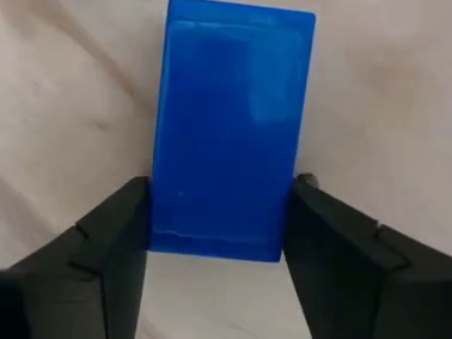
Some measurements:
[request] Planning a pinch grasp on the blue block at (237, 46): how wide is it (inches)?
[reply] 1.3 inches
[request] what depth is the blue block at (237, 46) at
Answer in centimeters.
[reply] 8.8 centimeters
